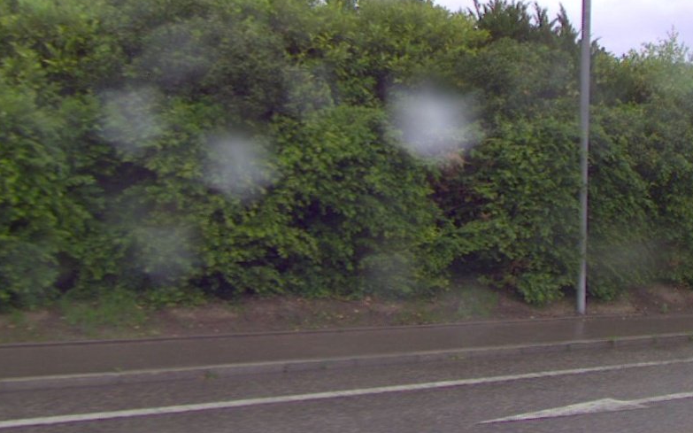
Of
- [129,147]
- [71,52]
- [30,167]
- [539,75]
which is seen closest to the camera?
[30,167]

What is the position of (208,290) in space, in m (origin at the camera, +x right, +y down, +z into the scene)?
(-1.87, 0.96, 11.60)

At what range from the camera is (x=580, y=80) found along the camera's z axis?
1457cm

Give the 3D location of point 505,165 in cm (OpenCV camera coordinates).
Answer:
(253, -79, 1406)

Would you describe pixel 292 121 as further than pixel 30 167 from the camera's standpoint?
Yes

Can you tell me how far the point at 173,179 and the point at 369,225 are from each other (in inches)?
121

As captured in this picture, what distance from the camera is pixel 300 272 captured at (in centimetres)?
1250

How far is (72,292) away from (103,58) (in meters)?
2.91

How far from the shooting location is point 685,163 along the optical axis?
16.1 metres

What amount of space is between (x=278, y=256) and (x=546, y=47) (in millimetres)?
6732

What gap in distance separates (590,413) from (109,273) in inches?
255

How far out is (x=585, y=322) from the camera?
599 inches

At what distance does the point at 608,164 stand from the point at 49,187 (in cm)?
925

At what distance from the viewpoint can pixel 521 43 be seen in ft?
51.1

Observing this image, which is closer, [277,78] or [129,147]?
[129,147]

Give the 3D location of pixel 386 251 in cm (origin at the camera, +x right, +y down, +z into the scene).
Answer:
(56, 50, 1275)

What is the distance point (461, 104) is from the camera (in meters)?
14.9

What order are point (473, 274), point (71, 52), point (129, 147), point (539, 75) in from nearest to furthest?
point (129, 147) < point (71, 52) < point (473, 274) < point (539, 75)

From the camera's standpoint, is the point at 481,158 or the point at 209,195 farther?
the point at 481,158

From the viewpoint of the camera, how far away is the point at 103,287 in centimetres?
1096

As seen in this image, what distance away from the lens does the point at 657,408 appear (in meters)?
7.56

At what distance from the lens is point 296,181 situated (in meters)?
11.6

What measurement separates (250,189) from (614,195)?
680 cm
